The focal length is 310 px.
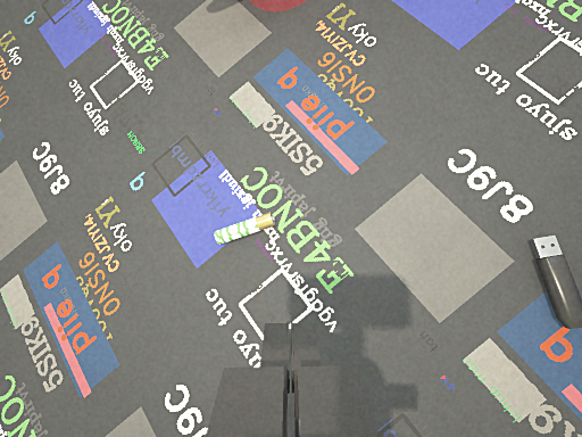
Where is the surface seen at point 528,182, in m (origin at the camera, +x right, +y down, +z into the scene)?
(0.154, -0.023, 0.200)

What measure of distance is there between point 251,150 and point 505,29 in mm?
208

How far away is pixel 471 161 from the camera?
21.0cm

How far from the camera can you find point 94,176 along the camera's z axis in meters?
0.270

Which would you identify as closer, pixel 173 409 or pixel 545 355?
pixel 545 355

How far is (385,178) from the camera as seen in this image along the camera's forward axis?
0.219 m

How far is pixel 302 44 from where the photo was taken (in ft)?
0.847

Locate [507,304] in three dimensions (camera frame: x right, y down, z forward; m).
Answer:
(0.131, 0.052, 0.187)

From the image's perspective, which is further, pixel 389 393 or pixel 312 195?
pixel 312 195

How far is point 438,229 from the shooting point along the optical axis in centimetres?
20.4

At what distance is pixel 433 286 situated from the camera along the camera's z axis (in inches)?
7.75

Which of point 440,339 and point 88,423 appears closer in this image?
point 440,339

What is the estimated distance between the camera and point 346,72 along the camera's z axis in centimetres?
24.4

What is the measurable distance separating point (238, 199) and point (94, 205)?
0.424ft

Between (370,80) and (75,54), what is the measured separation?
0.960 ft

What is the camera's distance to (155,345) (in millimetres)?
224

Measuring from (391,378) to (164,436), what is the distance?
0.515ft
